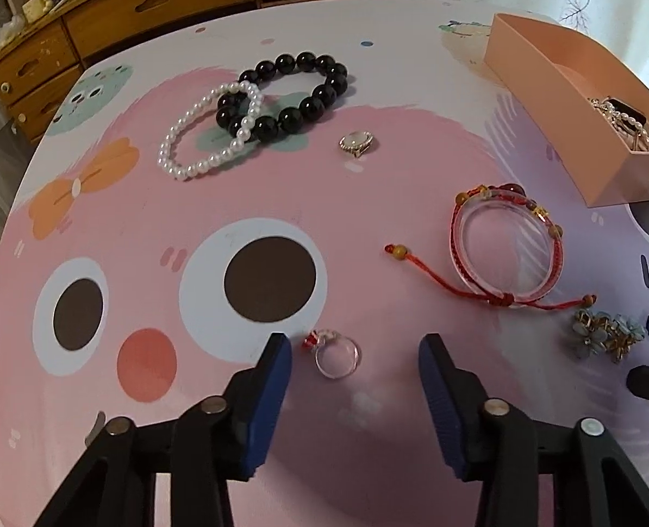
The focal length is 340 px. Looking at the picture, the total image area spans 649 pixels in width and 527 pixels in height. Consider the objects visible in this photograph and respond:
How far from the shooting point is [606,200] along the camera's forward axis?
14.5 centimetres

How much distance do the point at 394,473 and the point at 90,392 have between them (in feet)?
0.46

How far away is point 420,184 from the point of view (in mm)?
163

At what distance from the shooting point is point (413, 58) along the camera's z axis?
225 mm

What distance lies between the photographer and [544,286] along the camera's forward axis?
129 millimetres

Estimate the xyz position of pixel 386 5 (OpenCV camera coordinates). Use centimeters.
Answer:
(6.4, -29.0, 29.0)

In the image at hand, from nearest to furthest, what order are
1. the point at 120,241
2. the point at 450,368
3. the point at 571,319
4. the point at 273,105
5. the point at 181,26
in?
the point at 450,368 < the point at 571,319 < the point at 120,241 < the point at 273,105 < the point at 181,26

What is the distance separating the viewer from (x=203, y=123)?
20.0 cm

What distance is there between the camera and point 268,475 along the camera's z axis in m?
0.11

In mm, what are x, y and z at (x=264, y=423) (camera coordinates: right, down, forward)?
(-17, 42, 81)

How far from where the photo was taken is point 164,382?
126 mm

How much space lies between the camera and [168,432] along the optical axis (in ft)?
0.23

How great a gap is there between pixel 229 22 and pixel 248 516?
1.366 ft

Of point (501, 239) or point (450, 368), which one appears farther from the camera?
point (501, 239)

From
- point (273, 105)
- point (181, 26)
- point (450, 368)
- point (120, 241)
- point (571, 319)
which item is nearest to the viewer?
point (450, 368)

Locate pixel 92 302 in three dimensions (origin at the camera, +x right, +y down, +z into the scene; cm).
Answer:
(-12.3, 2.1, 14.5)

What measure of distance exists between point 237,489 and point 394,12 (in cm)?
40.8

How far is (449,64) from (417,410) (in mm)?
249

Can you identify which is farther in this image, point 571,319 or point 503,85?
point 503,85

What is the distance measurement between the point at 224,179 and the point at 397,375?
0.433 ft

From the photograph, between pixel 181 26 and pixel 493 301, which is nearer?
pixel 493 301

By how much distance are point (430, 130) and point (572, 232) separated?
0.10 metres

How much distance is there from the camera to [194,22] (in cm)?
60.5
